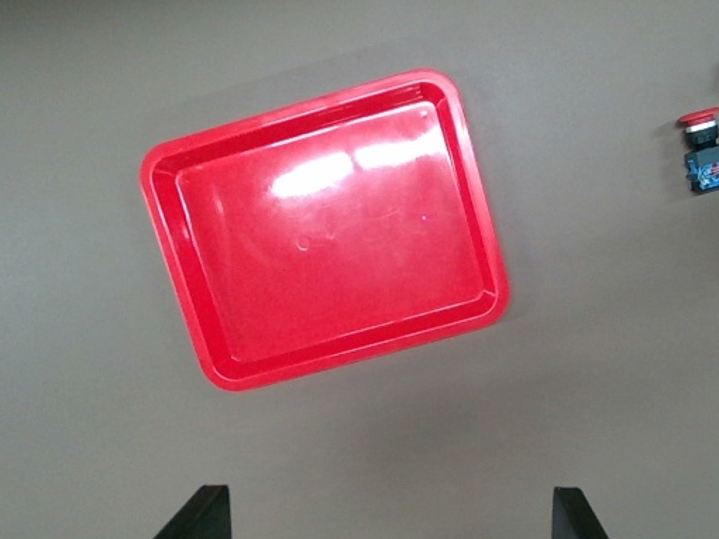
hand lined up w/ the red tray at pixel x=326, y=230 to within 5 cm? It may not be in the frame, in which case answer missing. no
